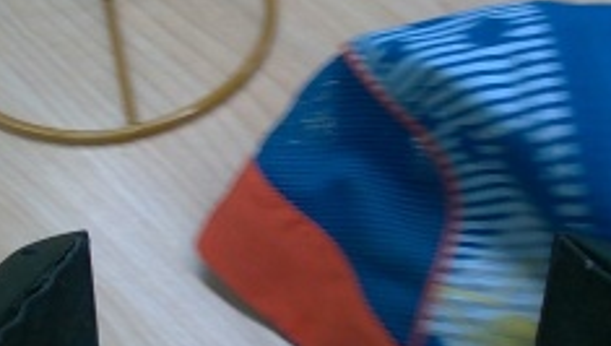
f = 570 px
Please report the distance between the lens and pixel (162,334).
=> Looks like 18.6 cm.
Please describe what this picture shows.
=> The picture shows a blue fabric item with an orange-red section and striped panels lying on a light wood-grain surface, with part of a gold-coloured ring nearby and dark gripper fingers at the lower edges.
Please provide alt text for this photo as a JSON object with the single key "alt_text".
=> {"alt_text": "Blue and orange-red fabric item with striped panels on a pale wood-grain surface, beside part of a gold-coloured ring."}
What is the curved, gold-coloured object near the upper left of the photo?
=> It appears to be part of a thin, gold-coloured ring with a straight bar joined to it.
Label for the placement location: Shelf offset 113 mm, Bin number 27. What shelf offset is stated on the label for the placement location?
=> The stated shelf offset is 113 mm.
